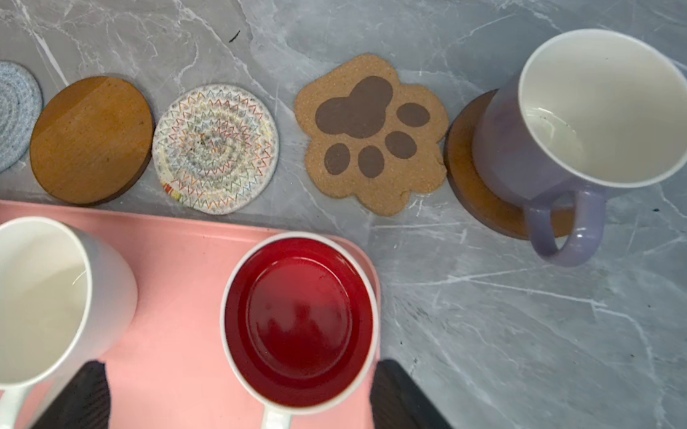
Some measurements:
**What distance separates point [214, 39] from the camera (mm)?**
Approximately 347 millimeters

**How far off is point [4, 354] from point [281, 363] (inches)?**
Approximately 6.7 inches

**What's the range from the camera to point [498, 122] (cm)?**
Approximately 28.1 centimeters

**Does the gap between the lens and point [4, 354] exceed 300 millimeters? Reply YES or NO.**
NO

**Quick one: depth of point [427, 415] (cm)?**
Approximately 8.6 centimeters

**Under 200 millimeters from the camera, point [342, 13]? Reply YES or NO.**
NO

